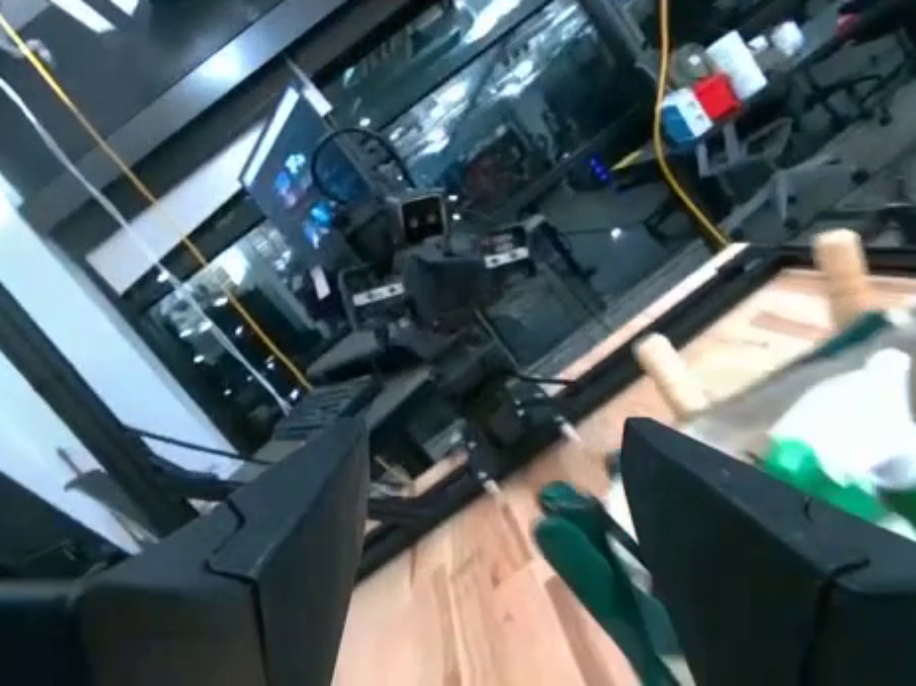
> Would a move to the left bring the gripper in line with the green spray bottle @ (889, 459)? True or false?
False.
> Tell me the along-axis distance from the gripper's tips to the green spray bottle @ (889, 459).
0.088m.
